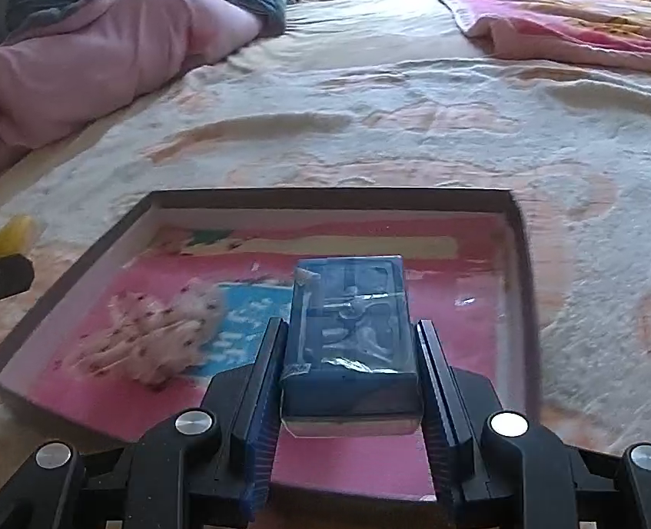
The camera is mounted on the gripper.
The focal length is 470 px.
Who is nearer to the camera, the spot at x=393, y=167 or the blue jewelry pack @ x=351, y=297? Of the two, the spot at x=393, y=167 and the blue jewelry pack @ x=351, y=297, the one nearest the camera is the blue jewelry pack @ x=351, y=297.
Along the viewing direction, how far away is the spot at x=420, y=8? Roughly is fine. Measured from the camera, the spot at x=420, y=8 is 119 cm away.
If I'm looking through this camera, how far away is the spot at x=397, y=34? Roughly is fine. Judging by eye, the spot at x=397, y=34 is 92 cm from the camera.
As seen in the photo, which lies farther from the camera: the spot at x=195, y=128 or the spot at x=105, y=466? Of the spot at x=195, y=128 and the spot at x=105, y=466, the more distant from the viewpoint is the spot at x=195, y=128.
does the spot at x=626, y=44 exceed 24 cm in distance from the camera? yes
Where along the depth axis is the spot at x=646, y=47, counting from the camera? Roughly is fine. The distance from the camera to the spot at x=646, y=47 is 58 cm.
